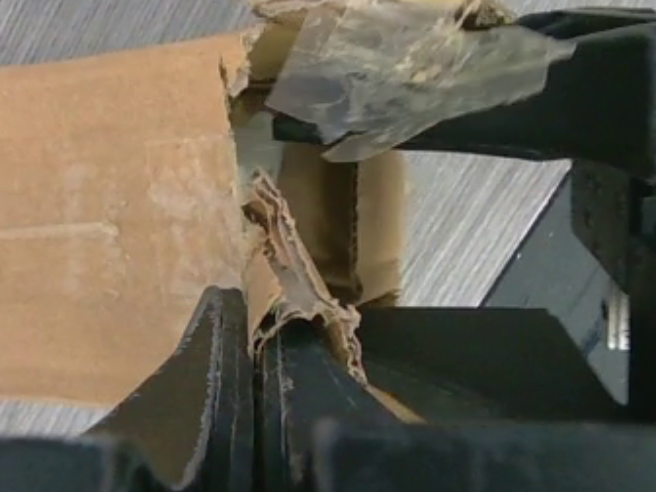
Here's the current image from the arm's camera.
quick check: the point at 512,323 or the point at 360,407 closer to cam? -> point at 360,407
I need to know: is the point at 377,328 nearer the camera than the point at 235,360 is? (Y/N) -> N
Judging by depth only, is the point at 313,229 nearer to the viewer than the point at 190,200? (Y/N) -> N
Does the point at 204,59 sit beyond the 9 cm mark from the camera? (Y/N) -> Y
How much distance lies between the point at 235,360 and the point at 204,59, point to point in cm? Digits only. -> 6.9
